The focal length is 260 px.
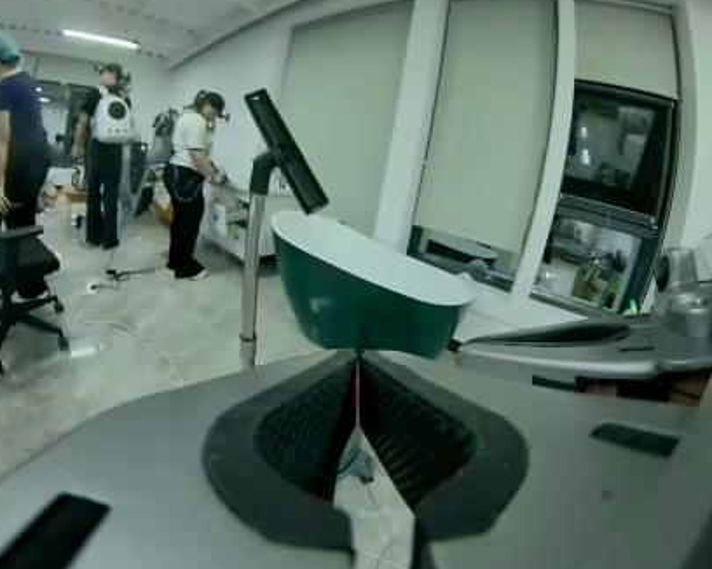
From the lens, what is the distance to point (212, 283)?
1.947 metres

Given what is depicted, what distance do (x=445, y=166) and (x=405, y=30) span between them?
1219 millimetres

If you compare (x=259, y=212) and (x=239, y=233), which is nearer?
(x=259, y=212)

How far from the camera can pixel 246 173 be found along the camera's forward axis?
2636 mm

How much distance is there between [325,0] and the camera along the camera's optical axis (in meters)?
1.569

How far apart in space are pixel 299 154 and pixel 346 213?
1.834 metres

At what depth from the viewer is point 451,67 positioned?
4.562 feet

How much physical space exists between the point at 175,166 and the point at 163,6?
9.481 ft

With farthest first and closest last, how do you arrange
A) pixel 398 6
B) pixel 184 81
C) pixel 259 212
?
pixel 184 81
pixel 398 6
pixel 259 212

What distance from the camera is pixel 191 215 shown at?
1.766 meters

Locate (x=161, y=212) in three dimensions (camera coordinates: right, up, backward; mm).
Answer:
(-2343, 761, -2657)

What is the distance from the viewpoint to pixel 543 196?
4.012 feet

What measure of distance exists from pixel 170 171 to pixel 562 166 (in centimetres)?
251.5

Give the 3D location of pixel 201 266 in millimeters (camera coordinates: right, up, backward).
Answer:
(-1296, 109, -2050)

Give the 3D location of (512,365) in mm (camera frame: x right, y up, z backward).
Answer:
(72, -41, -116)

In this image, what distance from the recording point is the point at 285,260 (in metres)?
1.443

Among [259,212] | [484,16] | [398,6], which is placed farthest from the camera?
[398,6]

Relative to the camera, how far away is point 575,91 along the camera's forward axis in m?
1.070

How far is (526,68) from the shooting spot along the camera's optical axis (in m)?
1.144

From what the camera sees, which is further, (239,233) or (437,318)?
(239,233)

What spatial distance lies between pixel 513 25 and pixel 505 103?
0.602 meters

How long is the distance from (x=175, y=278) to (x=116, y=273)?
0.484 m
